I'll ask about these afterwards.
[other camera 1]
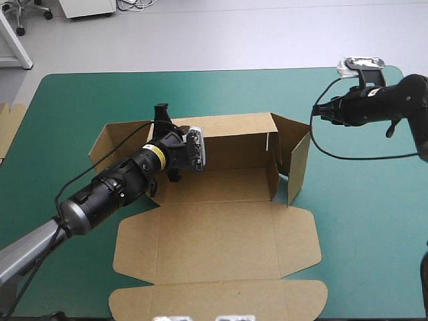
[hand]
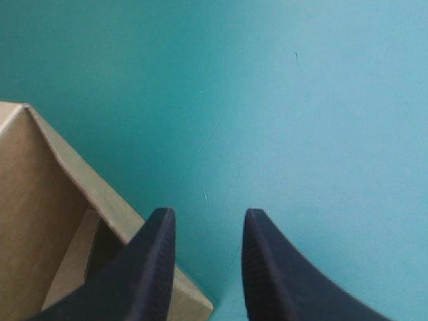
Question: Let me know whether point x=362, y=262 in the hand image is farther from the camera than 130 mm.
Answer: Yep

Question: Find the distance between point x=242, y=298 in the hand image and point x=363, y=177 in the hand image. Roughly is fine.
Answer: Roughly 138 mm

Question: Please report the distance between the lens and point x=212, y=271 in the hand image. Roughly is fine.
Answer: Roughly 327 mm

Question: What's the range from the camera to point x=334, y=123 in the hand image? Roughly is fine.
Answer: Roughly 336 mm

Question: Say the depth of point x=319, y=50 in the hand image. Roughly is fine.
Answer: Roughly 354 mm

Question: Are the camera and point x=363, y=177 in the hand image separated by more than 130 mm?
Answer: Yep

